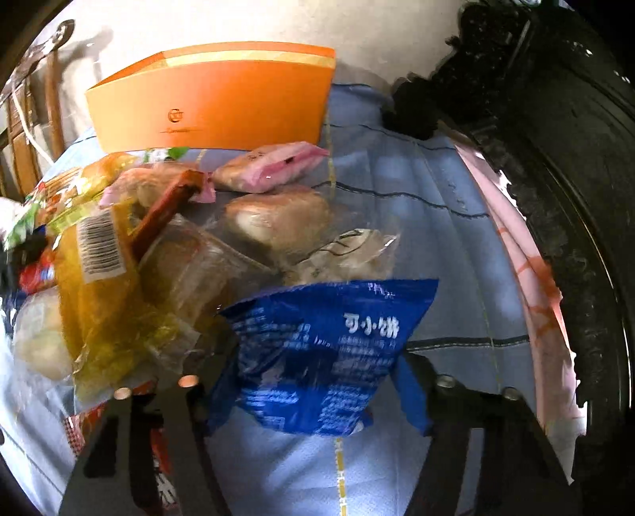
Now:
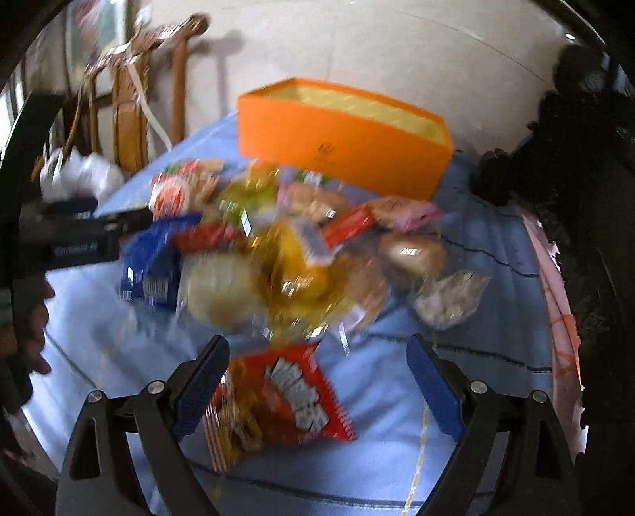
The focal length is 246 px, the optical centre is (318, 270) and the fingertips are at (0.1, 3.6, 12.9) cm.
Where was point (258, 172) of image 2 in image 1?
[89, 171]
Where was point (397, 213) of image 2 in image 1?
[246, 167]
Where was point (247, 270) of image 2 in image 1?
[57, 306]
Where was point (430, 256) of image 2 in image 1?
[287, 218]
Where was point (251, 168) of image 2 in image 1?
[86, 167]
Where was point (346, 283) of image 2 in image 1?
[170, 291]
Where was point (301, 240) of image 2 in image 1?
[81, 250]
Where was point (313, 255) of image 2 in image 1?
[92, 268]
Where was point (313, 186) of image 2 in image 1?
[152, 166]
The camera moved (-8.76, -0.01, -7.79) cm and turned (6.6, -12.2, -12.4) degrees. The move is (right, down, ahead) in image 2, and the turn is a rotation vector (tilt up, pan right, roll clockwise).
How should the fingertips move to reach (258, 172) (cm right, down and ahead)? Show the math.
Match in image 1: (89, 171)
Lens distortion: too large to triangulate
Depth by eye ≈ 27.5 cm
Right of the camera ≈ -7.3 cm
Down from the camera ≈ -11.8 cm
From the fingertips = (right, down, depth) - fingertips = (-7.3, -11.8, 27.5) - (0.1, 3.6, 12.9) = (-7.4, -15.4, 14.6) cm
Between the fingers? no
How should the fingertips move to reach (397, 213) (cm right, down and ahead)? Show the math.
Match in image 1: (246, 167)
Lens distortion: too large to triangulate
Depth by eye ≈ 26.2 cm
Right of the camera ≈ 8.8 cm
Down from the camera ≈ -6.4 cm
From the fingertips = (right, down, depth) - fingertips = (8.8, -6.4, 26.2) - (0.1, 3.6, 12.9) = (8.7, -10.0, 13.3) cm
Between the fingers? no
